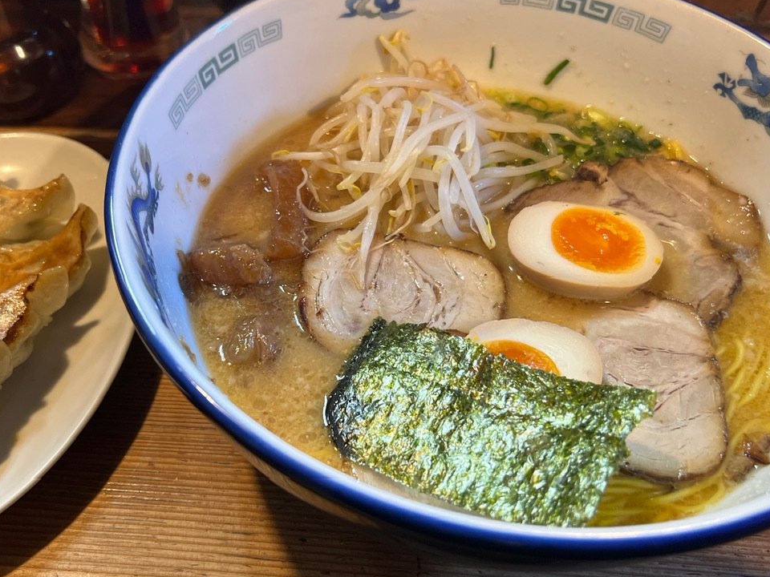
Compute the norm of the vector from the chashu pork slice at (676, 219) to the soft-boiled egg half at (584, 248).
4.2 cm
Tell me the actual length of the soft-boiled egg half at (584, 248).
5.5 cm
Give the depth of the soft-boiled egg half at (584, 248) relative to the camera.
30.8 cm
